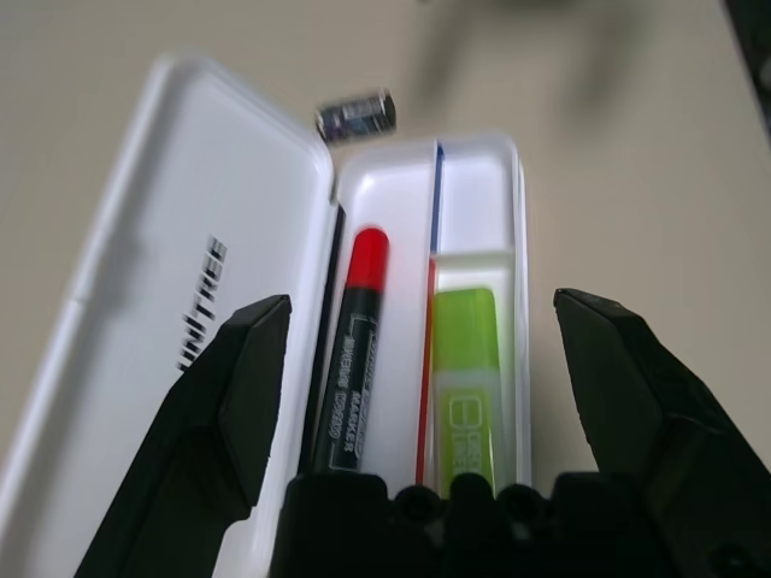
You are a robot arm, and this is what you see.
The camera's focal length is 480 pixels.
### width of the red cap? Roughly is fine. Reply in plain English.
For the red cap, the width is 15 mm.

